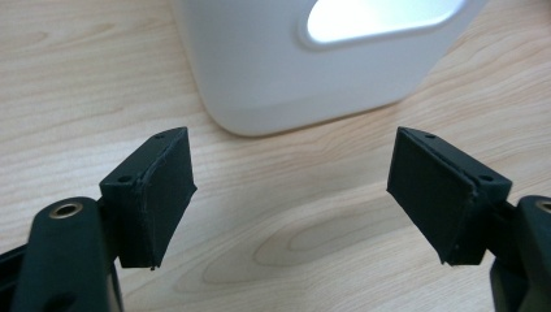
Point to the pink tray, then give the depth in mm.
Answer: Not in frame
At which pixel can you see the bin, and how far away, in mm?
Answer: column 312, row 72, 151 mm
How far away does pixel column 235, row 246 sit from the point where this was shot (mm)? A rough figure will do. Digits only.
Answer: 166
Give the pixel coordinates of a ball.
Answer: No ball visible
